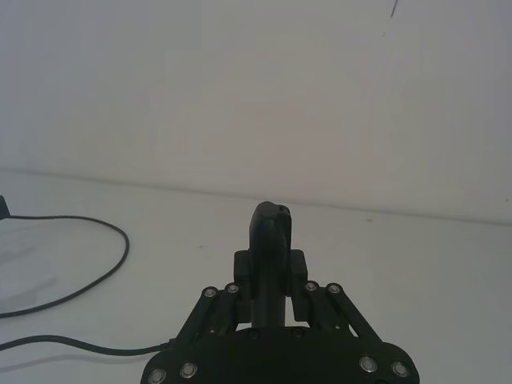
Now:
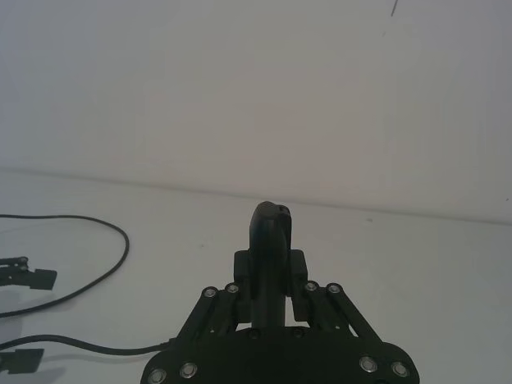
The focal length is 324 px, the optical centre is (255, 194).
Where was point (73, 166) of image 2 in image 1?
[73, 167]
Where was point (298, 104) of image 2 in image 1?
[298, 105]
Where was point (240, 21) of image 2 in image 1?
[240, 22]
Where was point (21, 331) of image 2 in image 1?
[21, 331]
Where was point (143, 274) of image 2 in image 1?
[143, 274]
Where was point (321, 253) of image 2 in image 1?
[321, 253]
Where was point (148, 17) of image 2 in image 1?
[148, 18]
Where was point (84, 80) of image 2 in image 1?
[84, 82]
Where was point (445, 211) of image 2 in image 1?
[445, 211]
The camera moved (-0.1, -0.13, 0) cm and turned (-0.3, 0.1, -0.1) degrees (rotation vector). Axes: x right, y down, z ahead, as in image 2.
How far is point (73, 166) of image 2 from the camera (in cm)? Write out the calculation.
In image 1: (73, 167)
Lens distortion: small
Without the rotation = (73, 167) rotated by (0.3, -0.1, 0.1) degrees = (72, 165)
Parallax in x = 72 - 73 = -1 px, too small to triangulate
Depth ≈ 62.7 cm
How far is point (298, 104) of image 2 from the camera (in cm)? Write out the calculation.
In image 1: (298, 105)
Lens distortion: small
Without the rotation = (298, 105) rotated by (0.3, -0.1, 0.1) degrees = (298, 103)
Parallax in y = 103 - 104 = -1 px, too small to triangulate
Depth ≈ 50.7 cm
